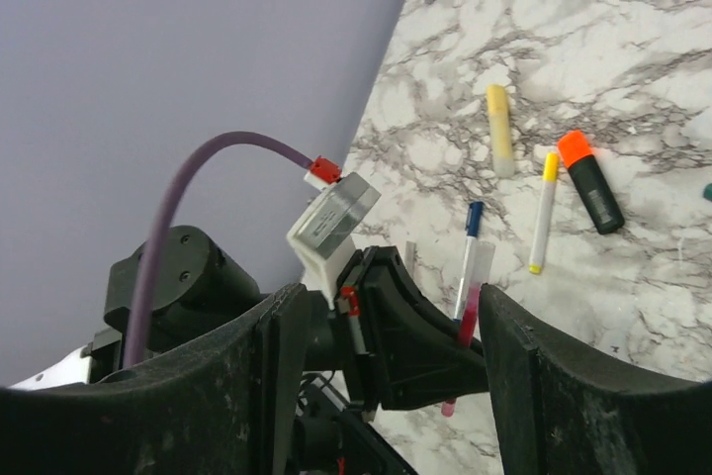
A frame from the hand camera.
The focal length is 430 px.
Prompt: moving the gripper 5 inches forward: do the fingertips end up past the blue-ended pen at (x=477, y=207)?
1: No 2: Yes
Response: 1: No

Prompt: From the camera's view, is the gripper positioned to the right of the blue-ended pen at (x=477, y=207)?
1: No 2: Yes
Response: 1: No

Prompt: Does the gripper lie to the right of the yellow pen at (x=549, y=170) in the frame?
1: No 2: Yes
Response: 1: No

